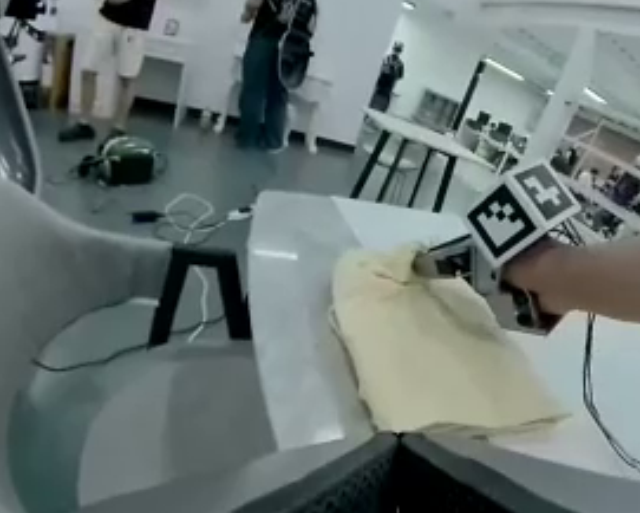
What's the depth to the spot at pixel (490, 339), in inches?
16.0
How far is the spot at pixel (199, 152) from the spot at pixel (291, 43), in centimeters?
115.7
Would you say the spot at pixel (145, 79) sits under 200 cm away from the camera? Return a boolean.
False
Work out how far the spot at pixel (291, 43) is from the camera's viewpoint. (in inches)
108.0
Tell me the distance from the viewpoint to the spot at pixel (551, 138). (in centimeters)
339.4
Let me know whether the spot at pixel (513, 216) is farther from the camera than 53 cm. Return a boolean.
False
